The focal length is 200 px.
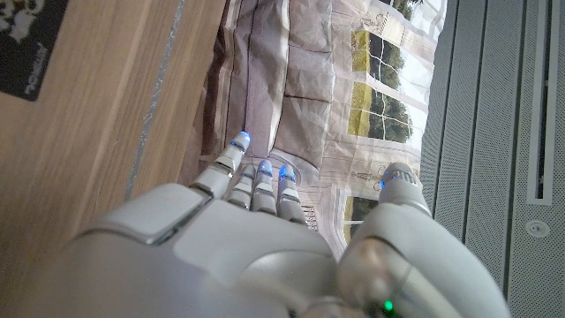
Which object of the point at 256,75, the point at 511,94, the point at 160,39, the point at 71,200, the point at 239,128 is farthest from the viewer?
the point at 511,94

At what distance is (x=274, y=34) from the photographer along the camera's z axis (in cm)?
60.6

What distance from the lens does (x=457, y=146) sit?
4.425 ft

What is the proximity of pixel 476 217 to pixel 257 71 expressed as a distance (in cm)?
141.6

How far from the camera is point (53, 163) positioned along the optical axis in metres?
0.154

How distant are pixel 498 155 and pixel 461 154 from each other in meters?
0.194

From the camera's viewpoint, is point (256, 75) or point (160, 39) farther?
point (256, 75)

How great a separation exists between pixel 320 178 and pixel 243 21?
19.99 inches

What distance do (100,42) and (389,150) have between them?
0.669 meters

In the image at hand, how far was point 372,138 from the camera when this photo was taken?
0.613 meters

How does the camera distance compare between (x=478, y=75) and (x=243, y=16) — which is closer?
(x=243, y=16)

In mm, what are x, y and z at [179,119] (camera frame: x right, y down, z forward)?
(-226, -91, 421)

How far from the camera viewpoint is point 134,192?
29.8cm

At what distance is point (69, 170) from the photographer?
0.170m

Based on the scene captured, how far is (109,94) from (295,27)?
59.4 cm

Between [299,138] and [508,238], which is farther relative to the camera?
[508,238]

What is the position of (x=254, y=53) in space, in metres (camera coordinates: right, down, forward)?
(-0.092, -0.308, 0.586)

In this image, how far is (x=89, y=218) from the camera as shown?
8.31 inches

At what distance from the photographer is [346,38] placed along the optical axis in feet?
2.133

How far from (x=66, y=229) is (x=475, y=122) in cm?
183.7

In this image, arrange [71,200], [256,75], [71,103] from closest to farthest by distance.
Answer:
1. [71,103]
2. [71,200]
3. [256,75]

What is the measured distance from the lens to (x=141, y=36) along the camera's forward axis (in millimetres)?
225

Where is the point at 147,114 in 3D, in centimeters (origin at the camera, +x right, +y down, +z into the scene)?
(-19.6, -6.8, 28.1)
